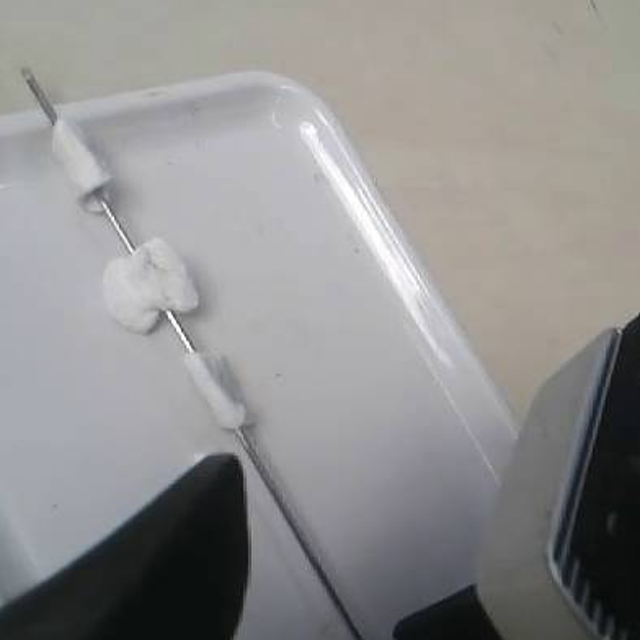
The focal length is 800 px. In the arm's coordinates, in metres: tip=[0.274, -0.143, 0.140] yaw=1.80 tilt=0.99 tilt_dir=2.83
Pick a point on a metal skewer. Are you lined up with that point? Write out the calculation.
Metal skewer: pixel (100, 200)
Going straight down, the gripper lands at: (107, 592)
Gap right in the image: about -0.022 m
Gap up in the image: about 0.119 m
Image right, in the arm's axes = (cos(yaw), sin(yaw)) = (cos(1.80), sin(1.80)) = (-0.227, 0.974)
Image up, in the arm's axes = (-sin(yaw), cos(yaw)) = (-0.974, -0.227)
Move = gap right * image right + gap up * image up = -0.022 * (-0.227, 0.974) + 0.119 * (-0.974, -0.227) = (-0.111, -0.048) m
New position = tip + move = (0.274, -0.143) + (-0.111, -0.048) = (0.163, -0.191) m
Distance to move = sqrt((-0.111)^2 + (-0.048)^2) = 0.121 m
Lined up (within 0.02 m)? 0.121 >= 0.02, so no
